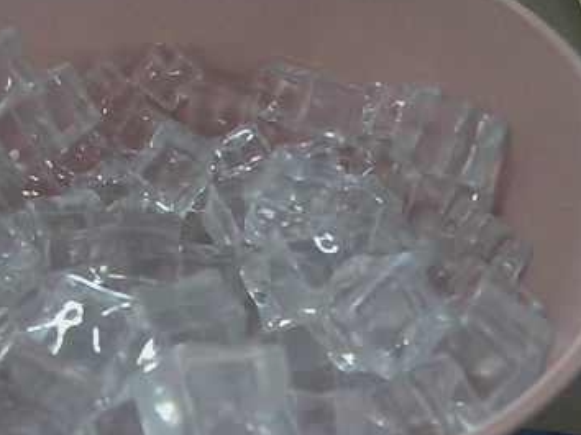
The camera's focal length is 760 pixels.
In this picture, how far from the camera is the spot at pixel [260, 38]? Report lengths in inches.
10.4 in
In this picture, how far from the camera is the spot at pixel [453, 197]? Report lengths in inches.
8.9 in
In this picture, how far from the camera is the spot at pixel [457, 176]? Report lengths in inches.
9.1 in
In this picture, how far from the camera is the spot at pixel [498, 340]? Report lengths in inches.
6.5 in
